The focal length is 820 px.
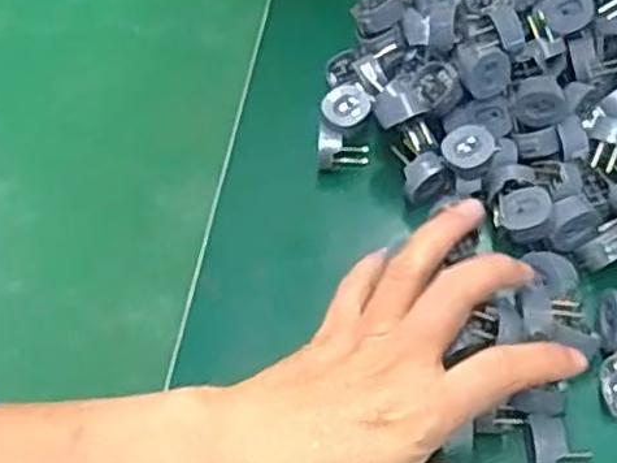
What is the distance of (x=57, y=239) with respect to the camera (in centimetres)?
129.4

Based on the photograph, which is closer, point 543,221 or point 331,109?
point 543,221

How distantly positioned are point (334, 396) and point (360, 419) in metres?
0.015

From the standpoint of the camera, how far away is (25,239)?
1300 mm

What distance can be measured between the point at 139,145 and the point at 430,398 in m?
1.099

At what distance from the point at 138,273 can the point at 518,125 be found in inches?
35.80

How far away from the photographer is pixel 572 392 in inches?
15.36

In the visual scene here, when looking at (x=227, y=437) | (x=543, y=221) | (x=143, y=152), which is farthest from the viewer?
(x=143, y=152)

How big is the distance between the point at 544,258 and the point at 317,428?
0.146 m

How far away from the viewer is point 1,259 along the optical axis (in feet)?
4.237

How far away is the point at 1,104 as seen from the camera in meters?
1.463

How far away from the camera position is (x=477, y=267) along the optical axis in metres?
0.364

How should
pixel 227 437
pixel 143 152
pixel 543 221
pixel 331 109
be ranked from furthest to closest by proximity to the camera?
1. pixel 143 152
2. pixel 331 109
3. pixel 543 221
4. pixel 227 437

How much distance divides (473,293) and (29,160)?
3.830 feet

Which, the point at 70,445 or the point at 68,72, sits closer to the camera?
the point at 70,445

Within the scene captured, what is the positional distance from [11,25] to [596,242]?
4.613ft

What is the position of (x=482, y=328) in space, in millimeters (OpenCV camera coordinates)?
(80, 44, 379)

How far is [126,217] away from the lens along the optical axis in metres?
1.291

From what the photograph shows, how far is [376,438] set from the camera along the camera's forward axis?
340 mm

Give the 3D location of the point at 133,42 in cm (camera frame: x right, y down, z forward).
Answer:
(-32.4, -35.0, 149.4)

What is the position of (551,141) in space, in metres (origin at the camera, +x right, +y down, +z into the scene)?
(0.131, -0.049, 0.433)

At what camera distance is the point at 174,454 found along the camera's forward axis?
13.42 inches

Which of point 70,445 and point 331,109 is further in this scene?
point 331,109
